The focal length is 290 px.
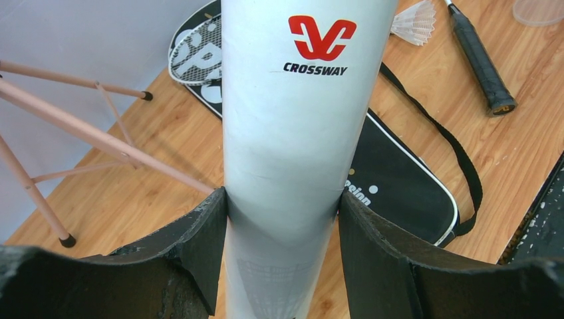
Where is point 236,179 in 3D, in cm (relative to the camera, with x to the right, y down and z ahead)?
(-2.2, 0.7, 12.4)

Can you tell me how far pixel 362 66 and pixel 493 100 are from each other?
1.122ft

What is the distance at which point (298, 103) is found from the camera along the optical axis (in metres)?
0.10

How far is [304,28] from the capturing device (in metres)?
0.09

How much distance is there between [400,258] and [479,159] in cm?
34.6

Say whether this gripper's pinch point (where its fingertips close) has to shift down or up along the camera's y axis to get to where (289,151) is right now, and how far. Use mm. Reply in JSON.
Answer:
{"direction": "up", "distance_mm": 22}

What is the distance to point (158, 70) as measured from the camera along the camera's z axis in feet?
2.23

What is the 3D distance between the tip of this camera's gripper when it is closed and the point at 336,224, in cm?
23.7

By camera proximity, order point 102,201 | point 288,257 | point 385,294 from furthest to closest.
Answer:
point 102,201
point 288,257
point 385,294

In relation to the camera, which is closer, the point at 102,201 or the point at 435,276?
the point at 435,276

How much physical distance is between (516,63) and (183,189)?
0.53 m

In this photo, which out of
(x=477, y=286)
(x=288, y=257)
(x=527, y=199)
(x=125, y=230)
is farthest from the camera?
(x=125, y=230)

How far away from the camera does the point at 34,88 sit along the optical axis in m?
0.53

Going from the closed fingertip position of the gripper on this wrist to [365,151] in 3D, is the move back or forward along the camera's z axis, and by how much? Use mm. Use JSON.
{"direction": "forward", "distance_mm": 234}

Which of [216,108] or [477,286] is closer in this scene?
[477,286]

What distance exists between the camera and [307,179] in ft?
0.38

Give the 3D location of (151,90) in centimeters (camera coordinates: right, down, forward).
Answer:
(-30.6, -16.3, 64.4)

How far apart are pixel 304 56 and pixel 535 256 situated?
0.34m

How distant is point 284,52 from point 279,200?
0.190ft

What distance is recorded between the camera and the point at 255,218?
0.420 ft

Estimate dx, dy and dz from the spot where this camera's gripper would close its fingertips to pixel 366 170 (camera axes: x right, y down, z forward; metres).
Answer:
(0.104, -0.007, 0.223)

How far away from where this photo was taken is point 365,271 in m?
0.10

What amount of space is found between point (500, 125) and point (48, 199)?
81.6 cm

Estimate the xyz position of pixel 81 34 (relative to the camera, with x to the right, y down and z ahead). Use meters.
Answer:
(-0.393, -0.243, 0.542)

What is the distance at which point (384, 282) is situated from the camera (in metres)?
0.08

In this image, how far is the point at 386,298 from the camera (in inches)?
3.02

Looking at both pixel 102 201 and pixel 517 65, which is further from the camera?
pixel 102 201
